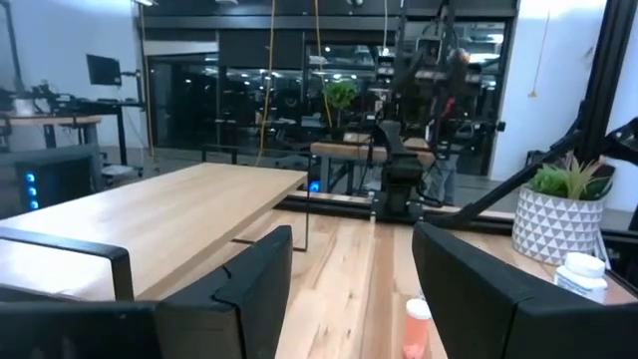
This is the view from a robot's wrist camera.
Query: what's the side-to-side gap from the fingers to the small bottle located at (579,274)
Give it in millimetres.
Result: 319 millimetres to the right
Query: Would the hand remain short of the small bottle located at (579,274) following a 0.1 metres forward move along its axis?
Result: Yes
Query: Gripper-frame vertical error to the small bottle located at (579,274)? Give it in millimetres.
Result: 195 millimetres down
